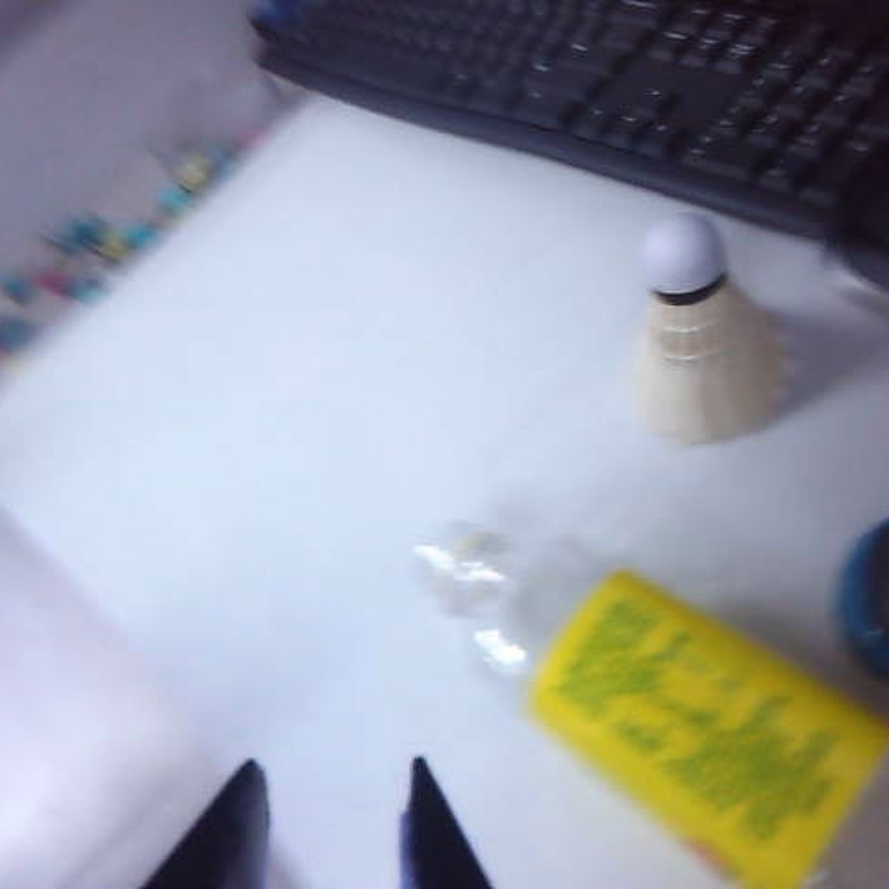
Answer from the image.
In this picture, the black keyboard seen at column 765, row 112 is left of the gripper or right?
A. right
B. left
A.
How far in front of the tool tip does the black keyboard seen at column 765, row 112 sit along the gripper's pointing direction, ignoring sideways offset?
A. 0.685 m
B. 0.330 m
B.
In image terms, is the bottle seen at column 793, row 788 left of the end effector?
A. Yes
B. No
B.
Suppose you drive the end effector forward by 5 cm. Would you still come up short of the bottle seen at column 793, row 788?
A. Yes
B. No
A.
